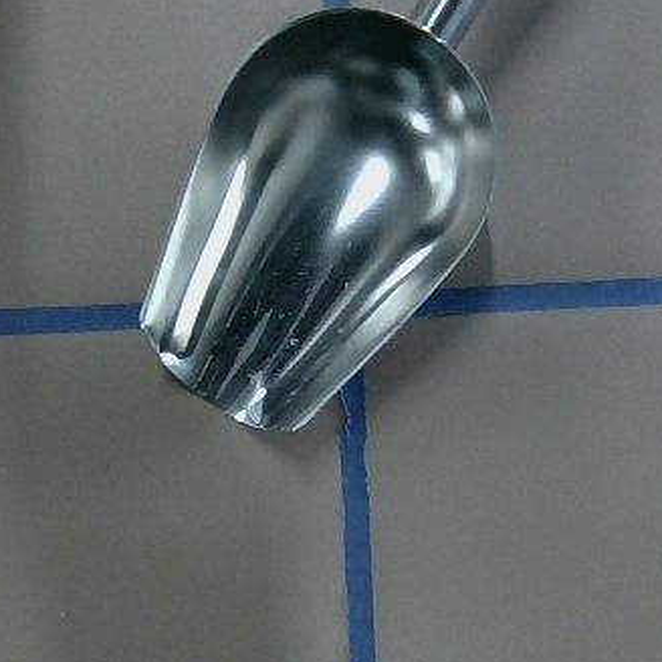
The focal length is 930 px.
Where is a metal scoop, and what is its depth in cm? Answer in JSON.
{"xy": [340, 186], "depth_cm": 32.3}
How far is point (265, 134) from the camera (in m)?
0.319
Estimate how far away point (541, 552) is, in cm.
34.1
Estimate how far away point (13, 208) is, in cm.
35.6
